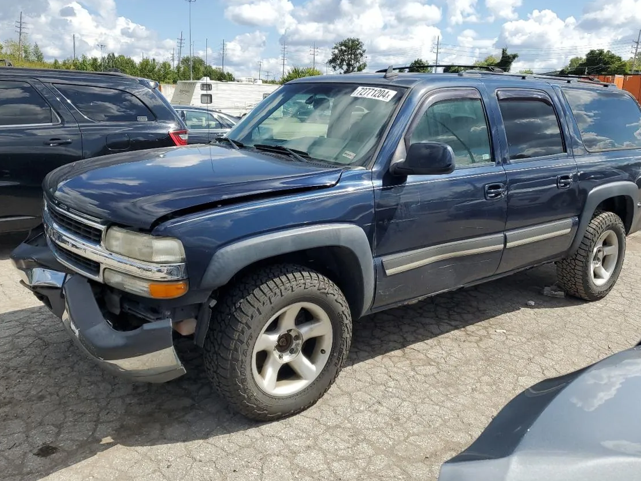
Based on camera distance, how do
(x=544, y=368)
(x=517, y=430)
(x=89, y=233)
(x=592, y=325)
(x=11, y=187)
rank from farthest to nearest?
(x=11, y=187)
(x=592, y=325)
(x=544, y=368)
(x=89, y=233)
(x=517, y=430)

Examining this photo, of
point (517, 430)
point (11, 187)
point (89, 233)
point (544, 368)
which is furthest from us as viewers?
point (11, 187)

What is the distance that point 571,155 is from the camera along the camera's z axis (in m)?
4.48

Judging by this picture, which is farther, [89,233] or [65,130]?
[65,130]

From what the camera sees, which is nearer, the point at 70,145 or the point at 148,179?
the point at 148,179

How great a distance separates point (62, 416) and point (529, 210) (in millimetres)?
3282

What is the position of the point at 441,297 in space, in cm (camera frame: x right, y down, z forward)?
(107, 50, 504)

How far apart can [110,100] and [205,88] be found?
2190 centimetres

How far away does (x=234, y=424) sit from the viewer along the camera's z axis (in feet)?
10.0

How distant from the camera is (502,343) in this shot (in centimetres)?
419

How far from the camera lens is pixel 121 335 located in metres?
2.58

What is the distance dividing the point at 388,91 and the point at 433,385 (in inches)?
73.5

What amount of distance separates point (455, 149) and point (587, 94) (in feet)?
6.47

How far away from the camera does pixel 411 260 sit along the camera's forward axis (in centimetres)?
344

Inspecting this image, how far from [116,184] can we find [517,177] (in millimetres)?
2644

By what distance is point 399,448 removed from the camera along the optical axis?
9.52 feet

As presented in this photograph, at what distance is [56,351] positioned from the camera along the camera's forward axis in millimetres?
3804

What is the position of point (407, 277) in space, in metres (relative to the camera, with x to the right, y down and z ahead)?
(0.53, 0.22, 3.47)

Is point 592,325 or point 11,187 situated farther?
point 11,187

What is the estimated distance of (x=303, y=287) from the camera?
2.92 m

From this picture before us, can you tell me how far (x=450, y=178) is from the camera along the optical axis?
3573mm

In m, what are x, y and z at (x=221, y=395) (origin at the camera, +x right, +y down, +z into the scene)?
(-0.50, 0.79, 2.91)

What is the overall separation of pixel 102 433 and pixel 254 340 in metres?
0.94
